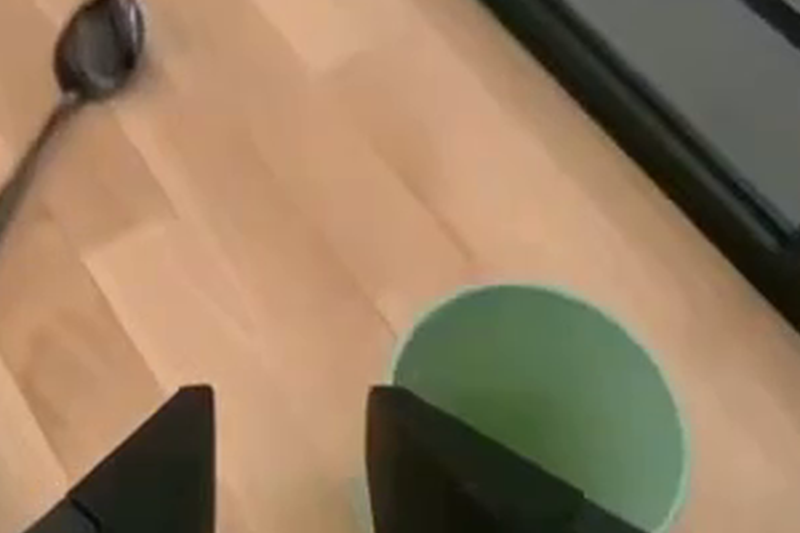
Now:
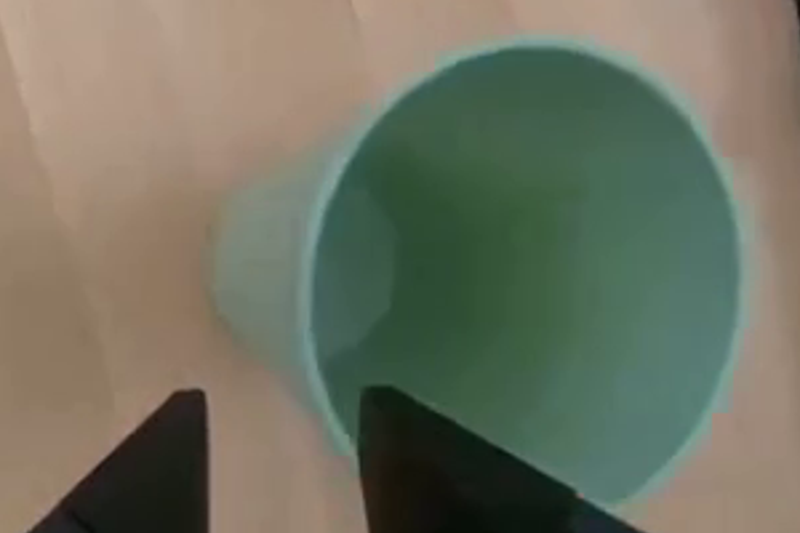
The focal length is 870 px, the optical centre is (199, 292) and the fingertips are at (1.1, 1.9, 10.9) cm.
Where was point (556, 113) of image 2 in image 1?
[519, 330]
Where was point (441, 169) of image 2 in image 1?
[456, 393]
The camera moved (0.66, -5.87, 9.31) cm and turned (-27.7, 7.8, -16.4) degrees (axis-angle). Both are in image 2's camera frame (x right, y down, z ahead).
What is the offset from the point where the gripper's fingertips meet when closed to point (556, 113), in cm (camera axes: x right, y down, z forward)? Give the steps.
Match in image 1: (519, 330)
Lens distortion: small
Corrected for the turn = (519, 330) rotated by (27.7, -7.8, 16.4) degrees = (446, -23)
Shift in y = -23 - 113 = -136 px
Pixels from centre = -23 - 292 = -315 px
Depth = (focal length * move down - pixels from centre * move ahead) / shift = (870 * (-5.87) - (-315) * 9.31) / (-136) = (-5106.9 - (-2932.65)) / (-136) = -2174.25 / (-136) = 16.0 cm
Right of the camera = (x - centre x) * depth / focal length = (556 - 199) * 16.0 / 870 = 6.6 cm
Down from the camera = (y - centre y) * depth / focal length = (113 - 292) * 16.0 / 870 = -3.3 cm
From the fingertips = (right, down, depth) - fingertips = (6.6, -3.3, 16.0) - (1.1, 1.9, 10.9) = (5.5, -5.2, 5.1) cm
Would the fingertips close on that exact spot? no
